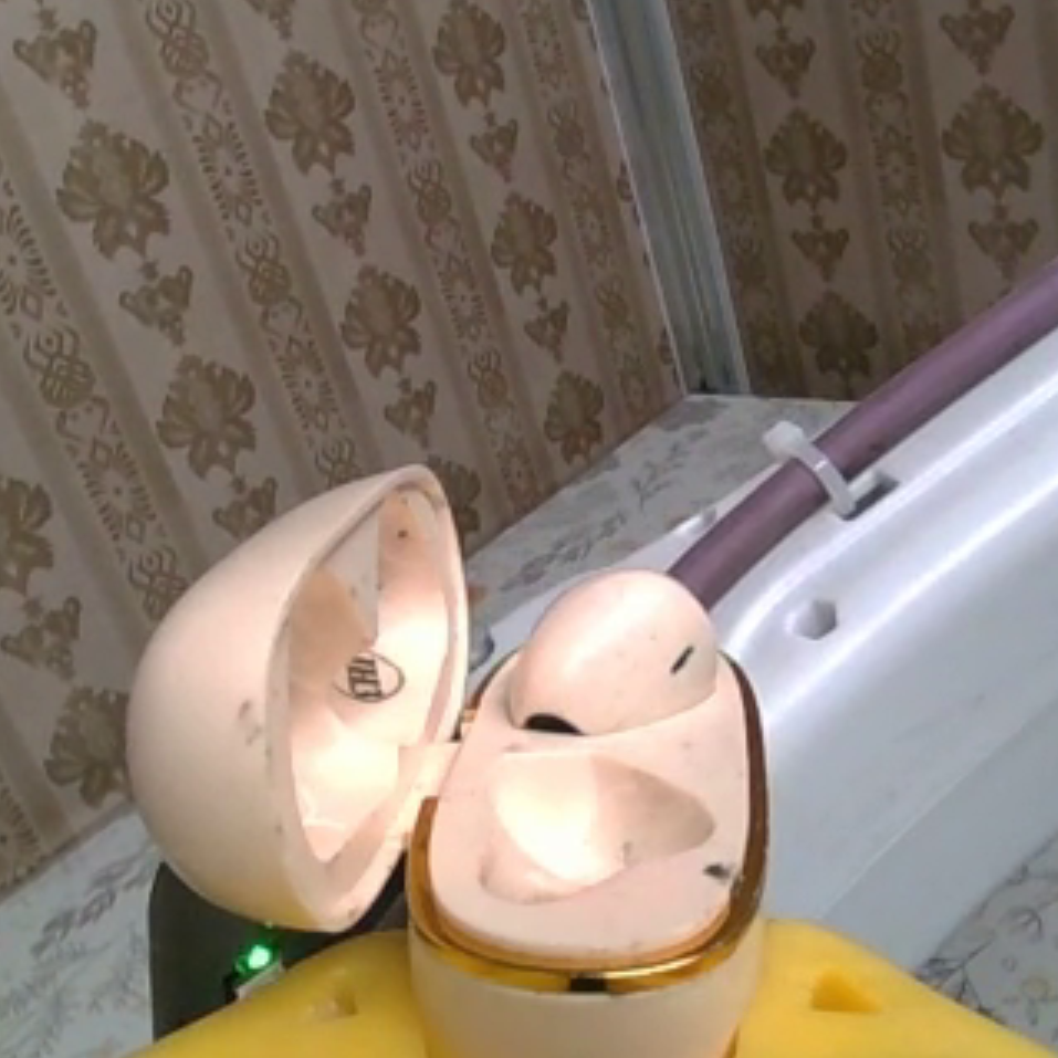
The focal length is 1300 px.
Suppose a caption reads 'the lid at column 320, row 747 appears on the right side of the earbud at column 621, row 651'. Is the caption correct?
=> No.
If you cut the photo vertically between the earbud at column 621, row 651 and the lid, would the lid be on the right-hand piece?
=> No.
